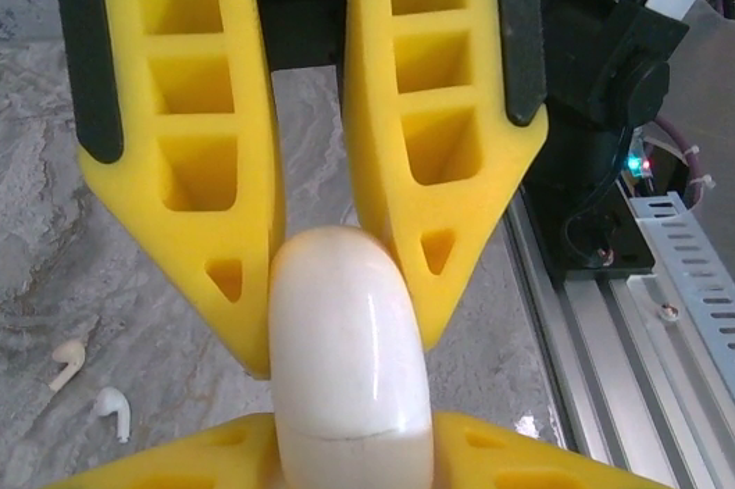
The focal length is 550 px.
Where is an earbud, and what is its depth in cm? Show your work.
Pixel: (110, 403)
Opposite edges: (99, 393), (130, 429)
Apparent size = √((130 - 99)² + (429 - 393)²) = 48 px
Actual size ≈ 2.6 cm
Distance from the camera = focal length · actual size / apparent size = 550 · 2.6 / 48 = 29.8 cm
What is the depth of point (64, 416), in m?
0.302
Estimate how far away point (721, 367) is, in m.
0.315
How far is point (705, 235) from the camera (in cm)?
38.3
